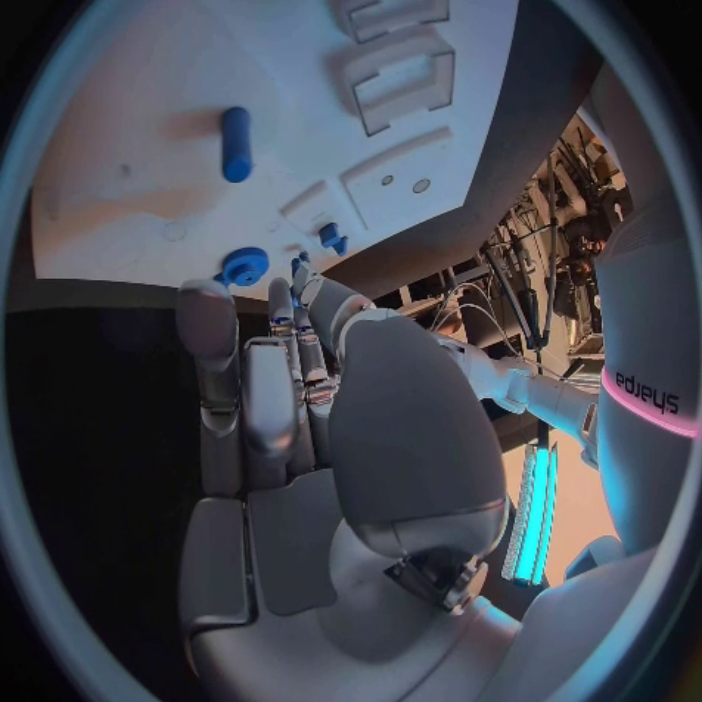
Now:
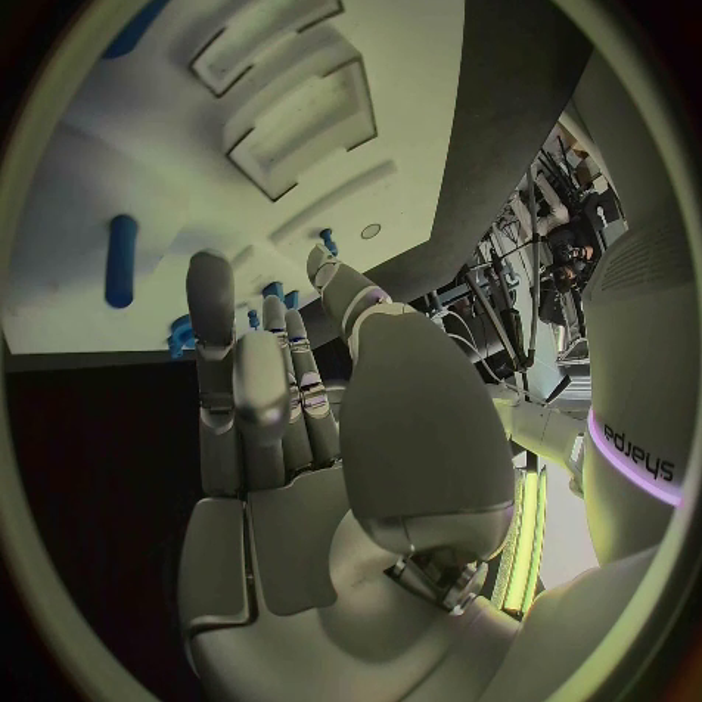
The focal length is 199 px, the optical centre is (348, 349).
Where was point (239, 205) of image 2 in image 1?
[329, 137]
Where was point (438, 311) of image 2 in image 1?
[454, 292]
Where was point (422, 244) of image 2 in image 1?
[456, 208]
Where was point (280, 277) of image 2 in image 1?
[338, 219]
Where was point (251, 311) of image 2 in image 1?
[302, 253]
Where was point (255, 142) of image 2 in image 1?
[375, 84]
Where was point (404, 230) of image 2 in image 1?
[445, 192]
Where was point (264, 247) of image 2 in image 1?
[333, 185]
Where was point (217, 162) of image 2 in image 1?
[326, 93]
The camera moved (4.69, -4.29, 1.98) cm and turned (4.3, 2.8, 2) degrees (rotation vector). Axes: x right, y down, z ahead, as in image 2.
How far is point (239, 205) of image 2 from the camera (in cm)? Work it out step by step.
Match in image 1: (329, 137)
Lens distortion: too large to triangulate
Depth ~ 10.7 cm
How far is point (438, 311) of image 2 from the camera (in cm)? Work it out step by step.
Match in image 1: (454, 292)
Lens distortion: too large to triangulate
Depth ~ 124.7 cm
